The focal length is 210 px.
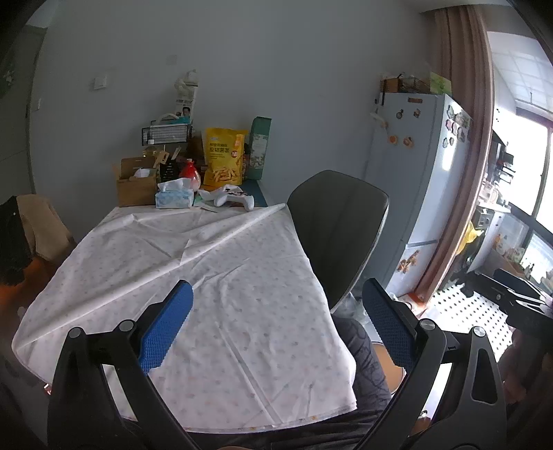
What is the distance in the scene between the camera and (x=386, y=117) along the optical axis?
1088mm

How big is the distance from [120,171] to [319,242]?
35.73 inches

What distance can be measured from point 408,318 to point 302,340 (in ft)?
1.019

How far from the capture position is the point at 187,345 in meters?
0.288

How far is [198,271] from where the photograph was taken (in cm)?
45.7

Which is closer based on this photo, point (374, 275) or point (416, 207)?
point (416, 207)

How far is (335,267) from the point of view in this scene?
84.5cm

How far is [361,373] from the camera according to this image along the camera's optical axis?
32.4 cm

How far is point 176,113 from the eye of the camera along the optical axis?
36.11 inches

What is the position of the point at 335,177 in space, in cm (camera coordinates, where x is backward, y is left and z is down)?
(-92.7, -26.8, -20.1)

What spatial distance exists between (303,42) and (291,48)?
96mm

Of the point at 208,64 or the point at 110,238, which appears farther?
the point at 208,64

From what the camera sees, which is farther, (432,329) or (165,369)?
(165,369)

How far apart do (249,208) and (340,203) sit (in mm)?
392

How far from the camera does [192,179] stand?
82.6 cm

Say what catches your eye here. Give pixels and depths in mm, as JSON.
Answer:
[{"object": "white patterned tablecloth", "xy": [214, 262], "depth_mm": 493}, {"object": "bin", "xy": [393, 379], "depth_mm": 534}]

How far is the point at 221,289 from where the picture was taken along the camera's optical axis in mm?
420

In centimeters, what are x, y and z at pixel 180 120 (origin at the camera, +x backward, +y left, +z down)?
(-90.4, 48.1, -50.7)
